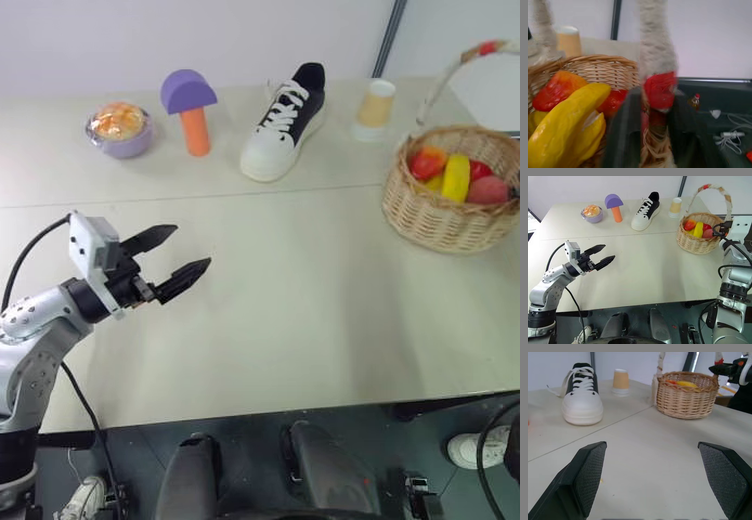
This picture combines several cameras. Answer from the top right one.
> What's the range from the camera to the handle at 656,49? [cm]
About 6.7 cm
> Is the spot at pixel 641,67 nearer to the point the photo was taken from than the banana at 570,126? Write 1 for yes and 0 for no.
1
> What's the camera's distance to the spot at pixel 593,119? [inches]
About 7.1 in
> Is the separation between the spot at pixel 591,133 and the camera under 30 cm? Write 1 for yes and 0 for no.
1
